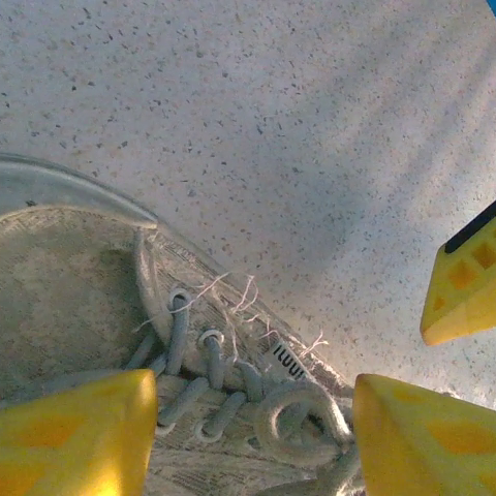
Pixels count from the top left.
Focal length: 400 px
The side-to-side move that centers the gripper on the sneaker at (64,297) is 6 centimetres left.
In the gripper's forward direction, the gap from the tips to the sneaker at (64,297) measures 4 centimetres.
